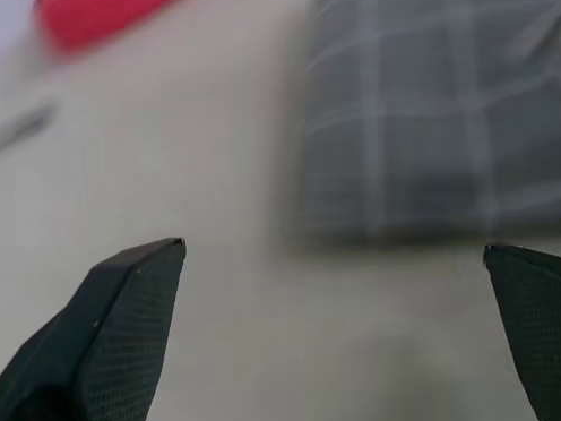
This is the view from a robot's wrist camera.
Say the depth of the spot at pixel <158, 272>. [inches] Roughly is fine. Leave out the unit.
3
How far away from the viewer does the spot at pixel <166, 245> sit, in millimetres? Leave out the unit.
94
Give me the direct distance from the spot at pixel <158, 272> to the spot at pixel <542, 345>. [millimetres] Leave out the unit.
71
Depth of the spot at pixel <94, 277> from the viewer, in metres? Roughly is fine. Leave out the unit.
0.07
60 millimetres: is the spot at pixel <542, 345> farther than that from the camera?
yes
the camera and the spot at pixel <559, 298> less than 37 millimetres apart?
no
